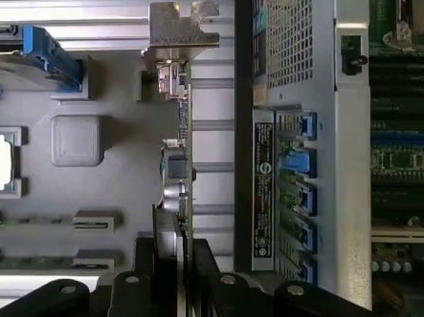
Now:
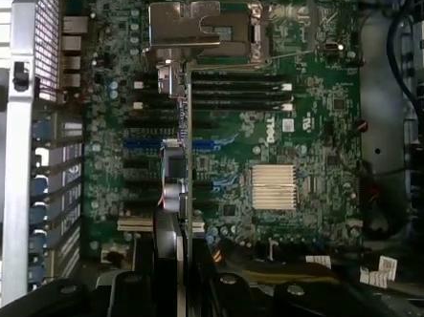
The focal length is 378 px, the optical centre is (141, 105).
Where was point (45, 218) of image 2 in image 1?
hidden
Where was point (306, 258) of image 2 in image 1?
out of view
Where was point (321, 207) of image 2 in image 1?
out of view
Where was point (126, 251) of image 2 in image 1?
hidden
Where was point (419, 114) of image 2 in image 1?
out of view
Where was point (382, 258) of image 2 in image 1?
out of view
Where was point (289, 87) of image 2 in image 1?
out of view
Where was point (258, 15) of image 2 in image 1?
out of view
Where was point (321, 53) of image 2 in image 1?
out of view
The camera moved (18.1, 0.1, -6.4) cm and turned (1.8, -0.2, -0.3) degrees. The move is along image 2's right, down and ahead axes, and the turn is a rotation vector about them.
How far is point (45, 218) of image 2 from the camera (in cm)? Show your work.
In image 1: hidden, so can't triangulate
Estimated depth ~ 27.5 cm
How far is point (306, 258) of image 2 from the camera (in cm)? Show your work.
In image 1: out of view, so can't triangulate
Estimated depth ~ 33.1 cm
